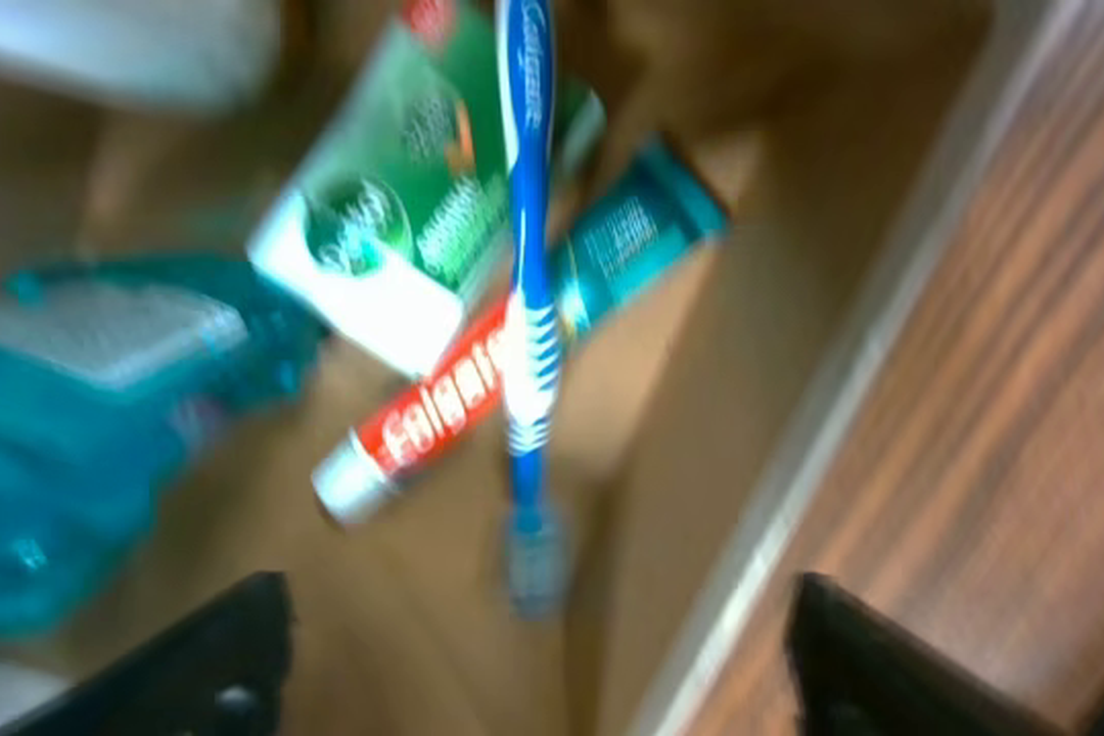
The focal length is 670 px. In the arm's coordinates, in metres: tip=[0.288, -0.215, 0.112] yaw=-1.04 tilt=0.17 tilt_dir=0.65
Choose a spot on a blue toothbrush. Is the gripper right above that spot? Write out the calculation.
Blue toothbrush: at (534, 387)
Spot straight below the gripper: (546, 396)
Gap right in the image ≈ -0.003 m
Gap up in the image ≈ 0.003 m
Image right, in the arm's axes = (cos(yaw), sin(yaw)) = (cos(-1.04), sin(-1.04)) = (0.506, -0.862)
Image up, in the arm's axes = (-sin(yaw), cos(yaw)) = (0.862, 0.506)
Move = gap right × image right + gap up × image up = -0.003 × (0.506, -0.862) + 0.003 × (0.862, 0.506) = (0.001, 0.004) m
Target = tip + move = (0.288, -0.215) + (0.001, 0.004) = (0.289, -0.211) m
Distance to move = √(0.001² + 0.004²) = 0.004 m
Lined up (within 0.02 m)? 0.004 < 0.02, so yes
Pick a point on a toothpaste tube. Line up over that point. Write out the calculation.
Toothpaste tube: at (657, 213)
Spot straight below the gripper: (546, 396)
Gap right in the image ≈ 0.031 m
Gap up in the image ≈ 0.048 m
Image right, in the arm's axes = (cos(yaw), sin(yaw)) = (cos(-1.04), sin(-1.04)) = (0.506, -0.862)
Image up, in the arm's axes = (-sin(yaw), cos(yaw)) = (0.862, 0.506)
Move = gap right × image right + gap up × image up = 0.031 × (0.506, -0.862) + 0.048 × (0.862, 0.506) = (0.057, -0.002) m
Target = tip + move = (0.288, -0.215) + (0.057, -0.002) = (0.345, -0.217) m
Distance to move = √(0.057² + (-0.002)²) = 0.057 m
Lined up to begin with (within 0.02 m)? 0.057 ≥ 0.02, so no
